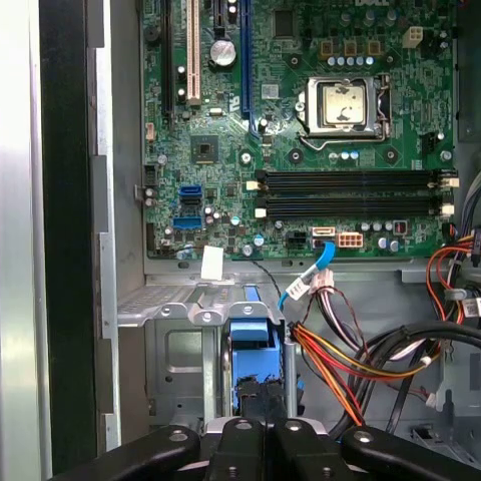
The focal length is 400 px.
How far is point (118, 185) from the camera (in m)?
0.26
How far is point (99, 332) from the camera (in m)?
0.17
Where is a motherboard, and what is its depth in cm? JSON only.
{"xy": [297, 122], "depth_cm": 31.6}
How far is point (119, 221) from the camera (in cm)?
26.3
